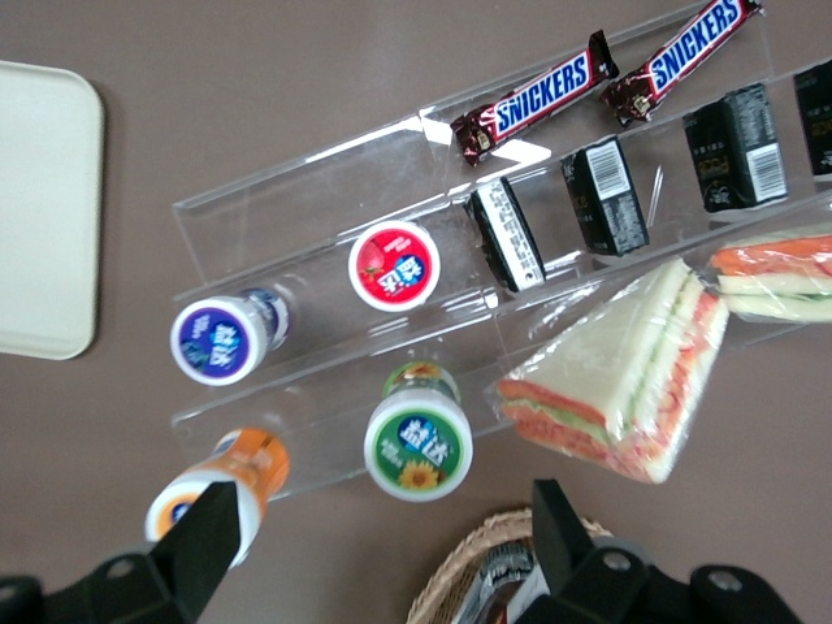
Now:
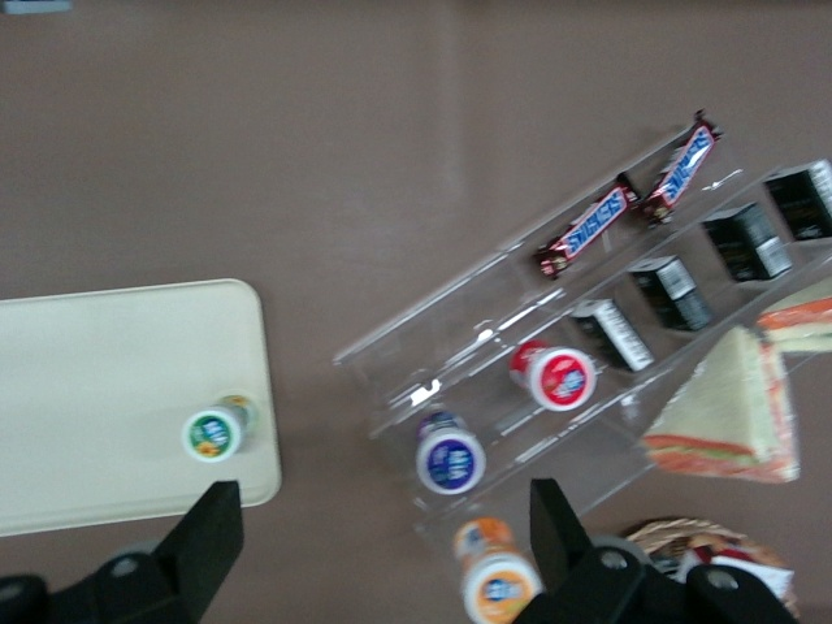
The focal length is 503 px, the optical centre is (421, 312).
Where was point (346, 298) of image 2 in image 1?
[210, 132]
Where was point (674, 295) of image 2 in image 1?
[601, 194]
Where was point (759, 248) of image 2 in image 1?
[747, 156]
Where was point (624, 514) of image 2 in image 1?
[499, 487]
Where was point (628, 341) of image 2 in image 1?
[516, 243]
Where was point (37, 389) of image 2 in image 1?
out of view
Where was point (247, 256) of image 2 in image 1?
[97, 48]
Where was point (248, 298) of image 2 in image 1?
[89, 102]
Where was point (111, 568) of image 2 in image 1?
on the gripper
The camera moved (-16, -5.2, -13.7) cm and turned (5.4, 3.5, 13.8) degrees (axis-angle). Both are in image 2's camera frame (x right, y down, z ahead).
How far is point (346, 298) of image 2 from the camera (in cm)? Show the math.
In image 1: (210, 132)
Lens distortion: small
With the camera's turn undone = (210, 132) rotated by (-5.4, -3.5, -13.8) degrees = (147, 238)
Shift in x = 147 - 346 = -199 px
Pixels from centre = 147 - 421 = -274 px
Depth = (focal length * move right - pixels from centre * move ahead) / shift = (503 * (-16) - (-274) * (-13.7)) / (-199) = (-8048 - 3753.8) / (-199) = -11801.8 / (-199) = 59.3 cm
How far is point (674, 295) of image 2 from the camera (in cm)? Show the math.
In image 1: (601, 194)
Lens distortion: small
With the camera's turn undone = (601, 194) rotated by (-5.4, -3.5, -13.8) degrees = (538, 210)
Shift in x = 538 - 674 = -136 px
Pixels from centre = 538 - 421 = 117 px
Depth = (focal length * move right - pixels from centre * move ahead) / shift = (503 * (-16) - 117 * (-13.7)) / (-136) = (-8048 - (-1602.9)) / (-136) = -6445.1 / (-136) = 47.4 cm
